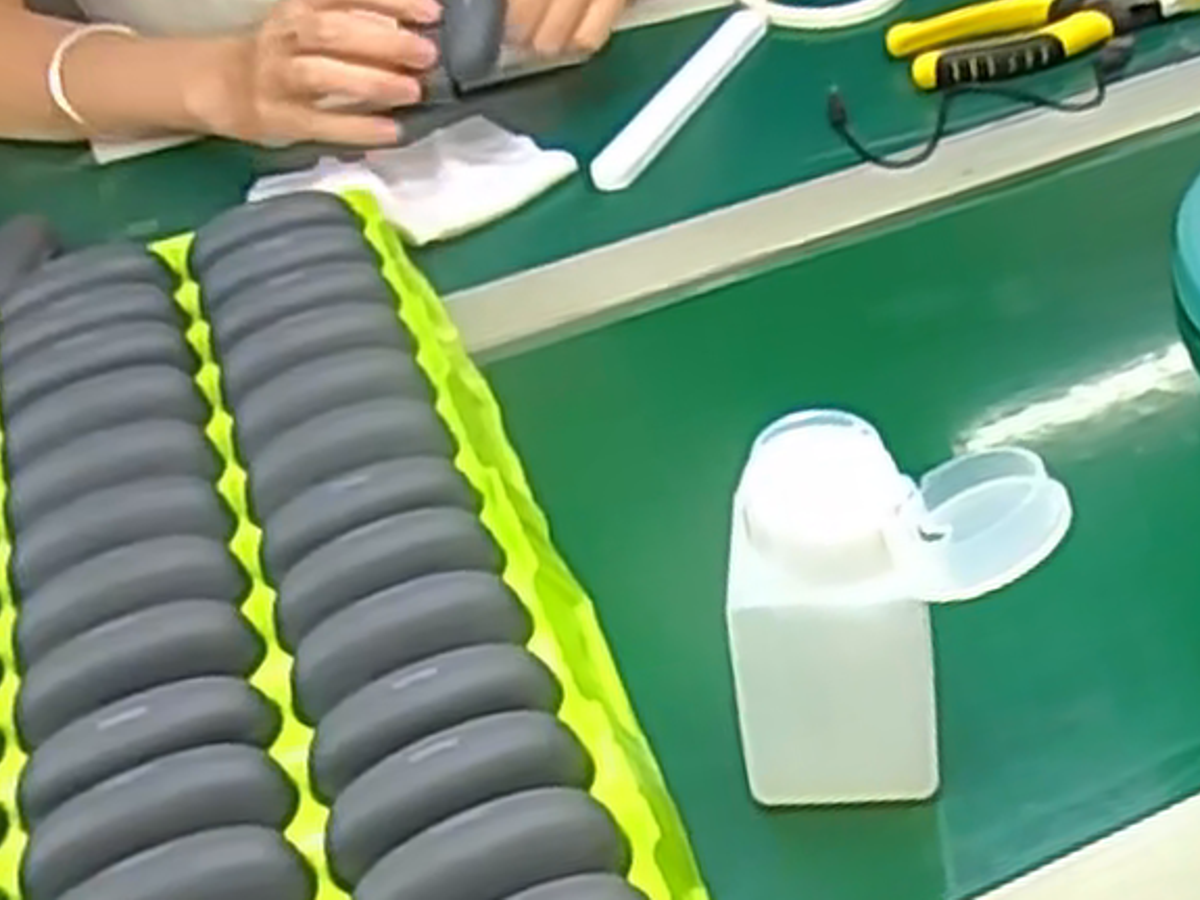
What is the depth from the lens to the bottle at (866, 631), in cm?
40.4
